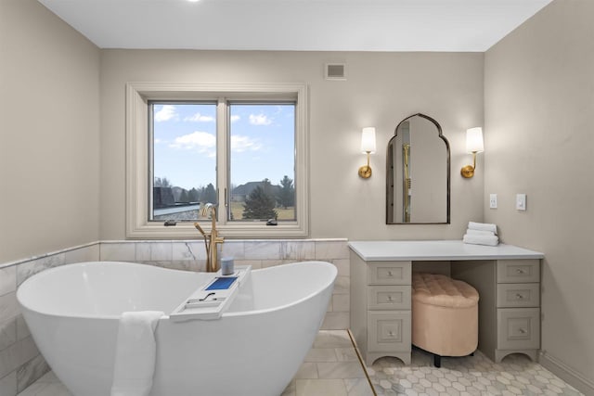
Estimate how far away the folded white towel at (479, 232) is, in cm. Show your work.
Endpoints: (466, 231), (495, 233)
Actual span: about 23.1 cm
Span in the image = sqrt((495 - 466)^2 + (233 - 231)^2) = 29 px
Focal length: about 300 px
Distance from the camera = focal length * actual span / span in the image = 300 * 23.1 / 29 = 239.0 cm
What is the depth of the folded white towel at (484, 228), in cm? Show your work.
Endpoints: (467, 224), (497, 230)
Actual span: about 23.9 cm
Span in the image = sqrt((497 - 467)^2 + (230 - 224)^2) = 31 px
Distance from the camera = focal length * actual span / span in the image = 300 * 23.9 / 31 = 231.3 cm
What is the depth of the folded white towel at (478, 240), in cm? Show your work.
Endpoints: (462, 239), (498, 240)
Actual span: about 27.5 cm
Span in the image = sqrt((498 - 462)^2 + (240 - 239)^2) = 36 px
Distance from the camera = focal length * actual span / span in the image = 300 * 27.5 / 36 = 229.2 cm
